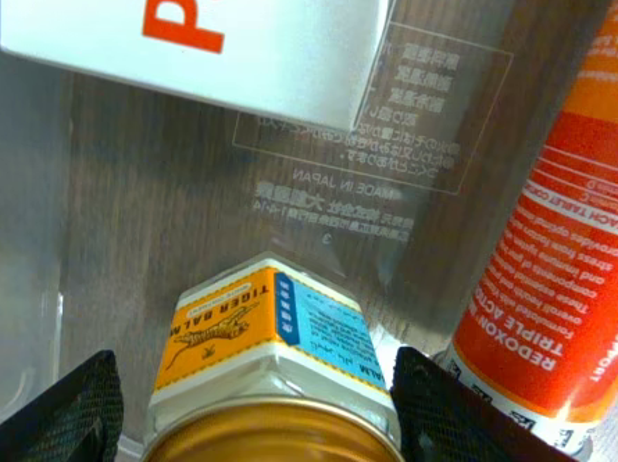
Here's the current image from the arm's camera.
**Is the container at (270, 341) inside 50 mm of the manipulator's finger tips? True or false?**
true

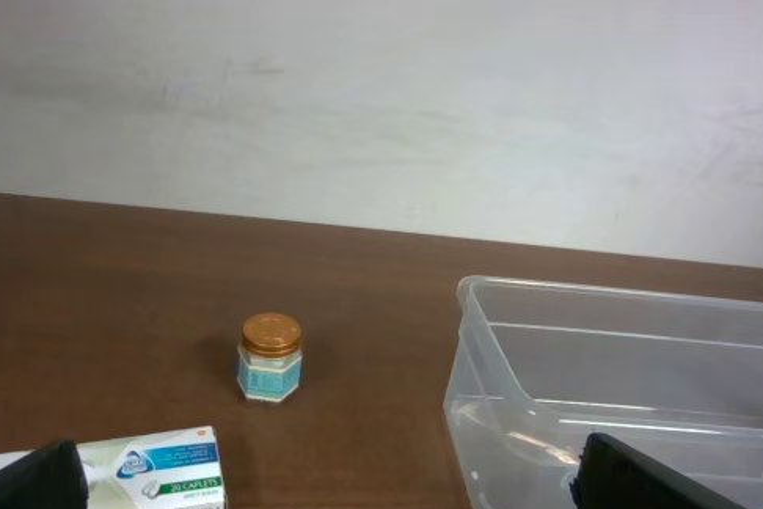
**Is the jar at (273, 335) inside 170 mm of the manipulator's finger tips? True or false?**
false

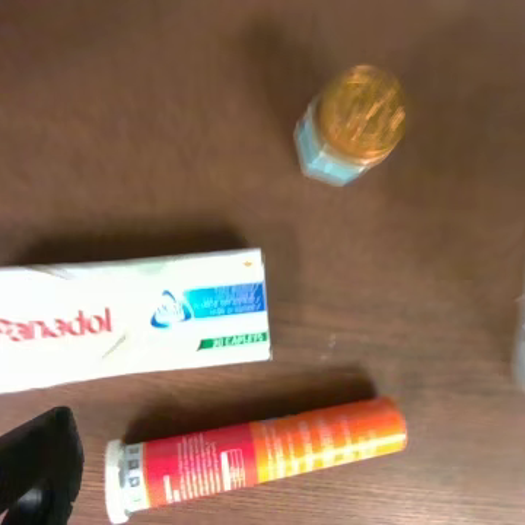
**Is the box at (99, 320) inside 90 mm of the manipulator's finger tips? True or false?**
false

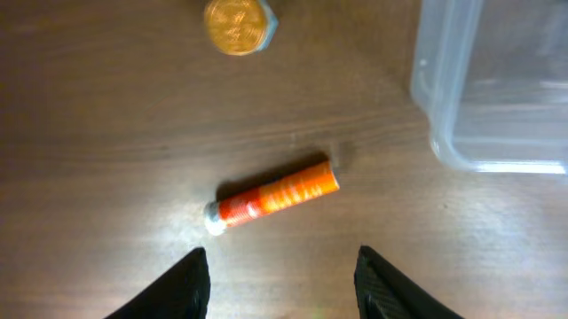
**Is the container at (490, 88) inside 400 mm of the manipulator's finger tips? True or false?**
true

